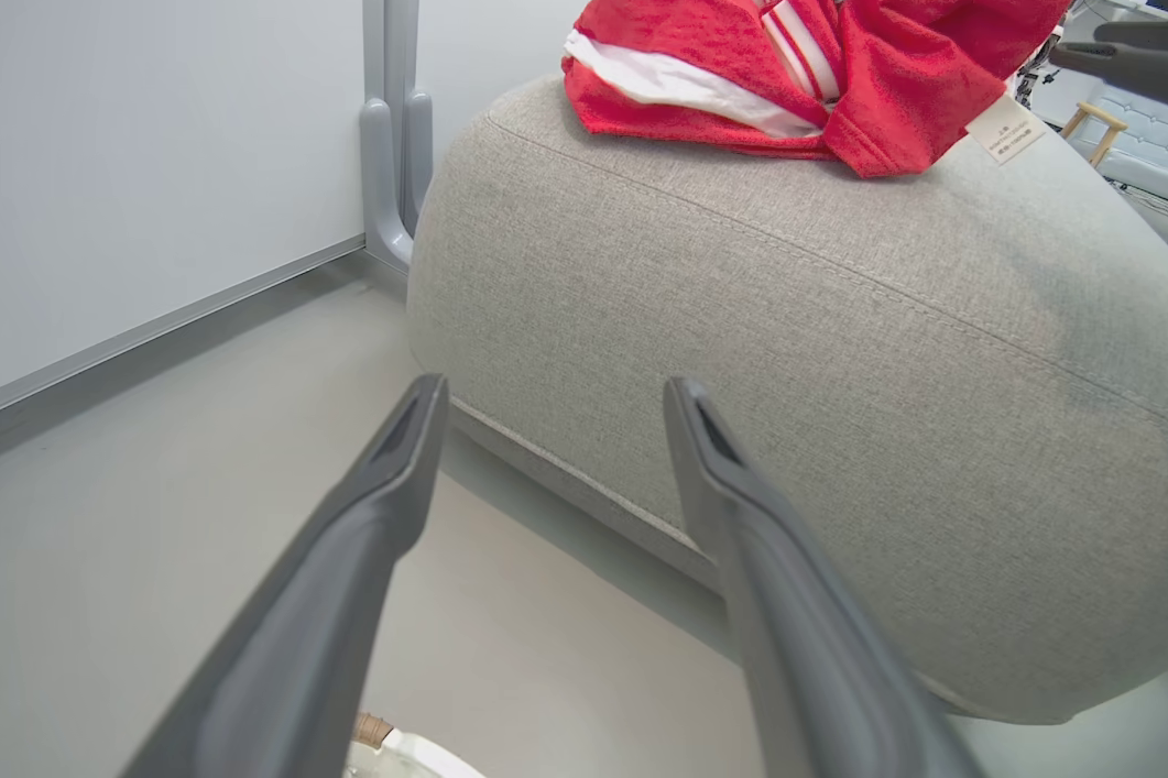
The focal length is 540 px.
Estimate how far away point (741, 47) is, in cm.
28.3
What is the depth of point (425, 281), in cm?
40.8
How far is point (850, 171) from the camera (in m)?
0.316
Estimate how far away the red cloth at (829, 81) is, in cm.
30.0
